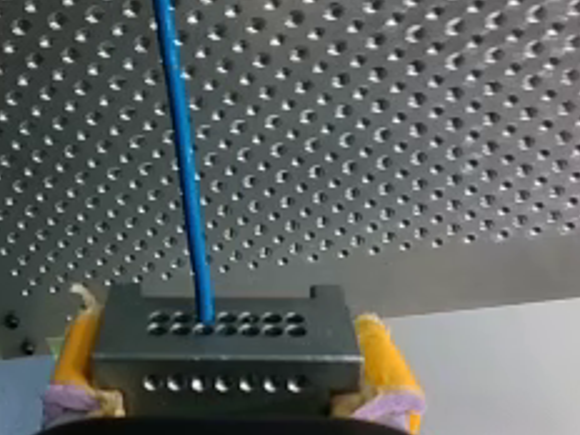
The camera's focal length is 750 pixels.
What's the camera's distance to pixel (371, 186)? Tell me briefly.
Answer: The scene depth at pixel (371, 186) is 46.4cm.
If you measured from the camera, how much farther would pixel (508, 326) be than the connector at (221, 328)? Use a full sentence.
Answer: Seen from the camera, pixel (508, 326) lies further off than the connector at (221, 328) by about 50.4cm.
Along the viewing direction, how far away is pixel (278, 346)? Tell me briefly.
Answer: The camera sees pixel (278, 346) at a depth of 11.5cm.
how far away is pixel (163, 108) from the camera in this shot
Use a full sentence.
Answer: From where the picture was taken, pixel (163, 108) is about 42.4cm away.
